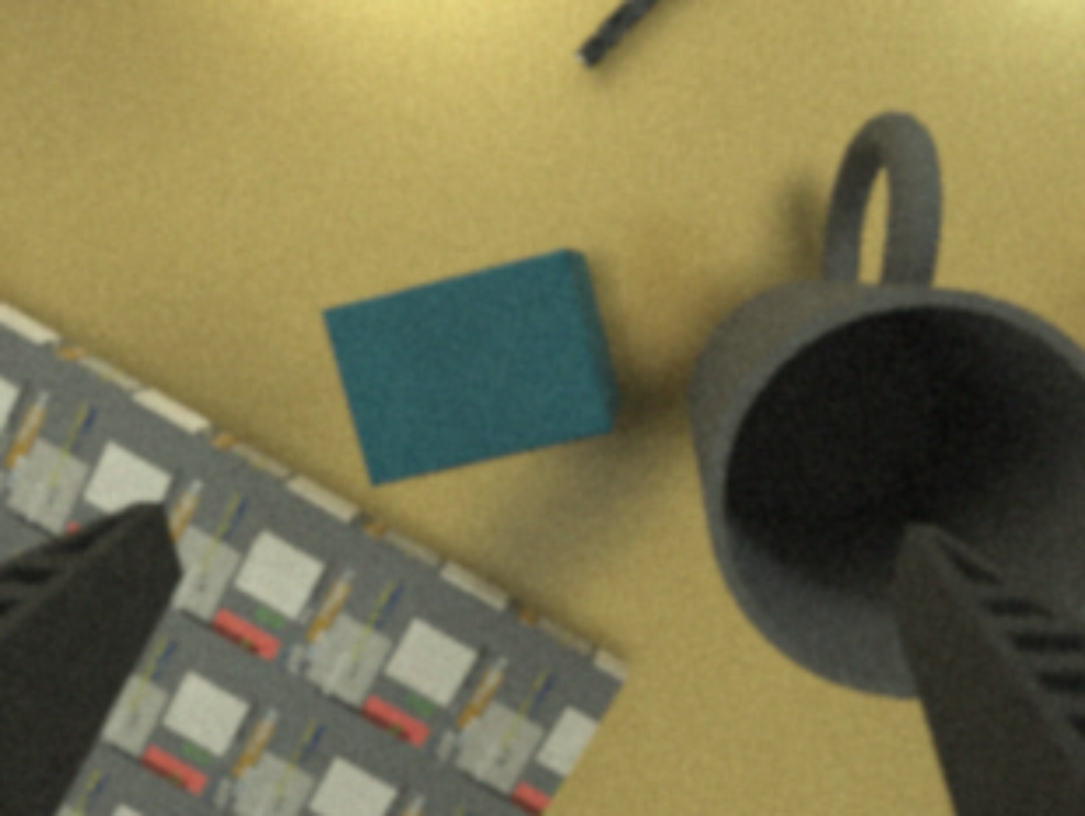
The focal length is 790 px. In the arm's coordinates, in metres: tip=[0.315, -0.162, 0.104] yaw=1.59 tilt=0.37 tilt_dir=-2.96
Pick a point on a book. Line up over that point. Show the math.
Book: pixel (271, 691)
Spot straight below the gripper: (587, 433)
Offset right in the picture ≈ -0.103 m
Offset up in the picture ≈ -0.097 m
Picture right, in the arm's axes = (cos(yaw), sin(yaw)) = (cos(1.59), sin(1.59)) = (-0.019, 1.000)
Picture up, in the arm's axes = (-sin(yaw), cos(yaw)) = (-1.000, -0.019)
Move = offset right * picture right + offset up * picture up = -0.103 * (-0.019, 1.000) + (-0.097) * (-1.000, -0.019) = (0.099, -0.101) m
Target = tip + move = (0.315, -0.162) + (0.099, -0.101) = (0.414, -0.263) m
Distance to move = sqrt(0.099^2 + (-0.101)^2) = 0.141 m
Lined up before the move (within 0.02 m)? 0.141 >= 0.02, so no
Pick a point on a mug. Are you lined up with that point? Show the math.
Mug: pixel (901, 432)
Spot straight below the gripper: (587, 433)
Offset right in the picture ≈ 0.089 m
Offset up in the picture ≈ -0.006 m
Picture right, in the arm's axes = (cos(yaw), sin(yaw)) = (cos(1.59), sin(1.59)) = (-0.019, 1.000)
Picture up, in the arm's axes = (-sin(yaw), cos(yaw)) = (-1.000, -0.019)
Move = offset right * picture right + offset up * picture up = 0.089 * (-0.019, 1.000) + (-0.006) * (-1.000, -0.019) = (0.004, 0.089) m
Target = tip + move = (0.315, -0.162) + (0.004, 0.089) = (0.319, -0.073) m
Distance to move = sqrt(0.004^2 + 0.089^2) = 0.089 m
Lined up (within 0.02 m)? 0.089 >= 0.02, so no
